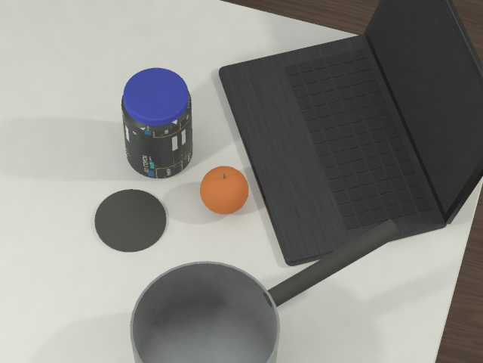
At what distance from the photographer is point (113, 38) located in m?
2.003

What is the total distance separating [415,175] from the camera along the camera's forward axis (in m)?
1.874

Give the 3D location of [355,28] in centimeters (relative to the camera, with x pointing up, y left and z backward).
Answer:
(31.0, -23.2, -298.2)

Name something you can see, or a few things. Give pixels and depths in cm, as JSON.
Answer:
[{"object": "laptop", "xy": [364, 128], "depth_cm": 191.1}, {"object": "coaster", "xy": [130, 220], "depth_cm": 184.3}]

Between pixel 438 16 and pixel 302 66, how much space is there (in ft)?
0.750

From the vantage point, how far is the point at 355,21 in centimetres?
299.1

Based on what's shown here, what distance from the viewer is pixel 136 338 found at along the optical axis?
1702 millimetres

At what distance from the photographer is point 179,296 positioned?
1758 mm

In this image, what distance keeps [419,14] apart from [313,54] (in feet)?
0.592

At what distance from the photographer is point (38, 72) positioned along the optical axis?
6.464ft

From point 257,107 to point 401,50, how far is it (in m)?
0.201

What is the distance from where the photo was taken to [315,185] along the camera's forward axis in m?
1.865

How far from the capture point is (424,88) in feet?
6.095

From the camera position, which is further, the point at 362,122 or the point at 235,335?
the point at 362,122

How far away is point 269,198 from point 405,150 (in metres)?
0.191

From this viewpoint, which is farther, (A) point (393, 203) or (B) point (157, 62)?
(B) point (157, 62)

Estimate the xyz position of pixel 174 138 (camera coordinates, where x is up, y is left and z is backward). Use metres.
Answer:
(0.053, 0.082, -1.809)
